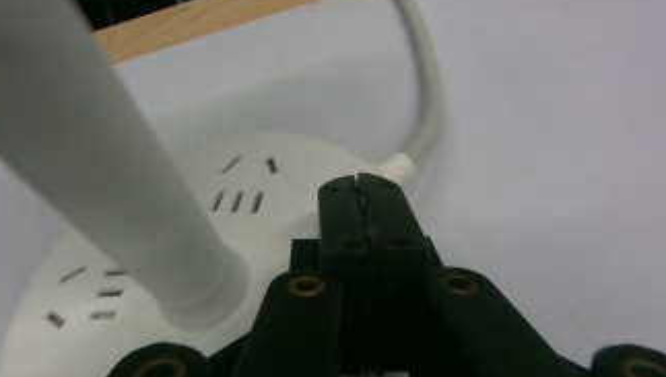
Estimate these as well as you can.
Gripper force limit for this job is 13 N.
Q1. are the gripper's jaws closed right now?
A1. Yes, they're closed.

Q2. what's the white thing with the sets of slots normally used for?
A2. It's used to plug in and power electrical devices.

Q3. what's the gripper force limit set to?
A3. 13 N

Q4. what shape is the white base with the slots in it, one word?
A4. Round

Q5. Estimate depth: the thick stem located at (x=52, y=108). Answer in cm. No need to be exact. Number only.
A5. 6

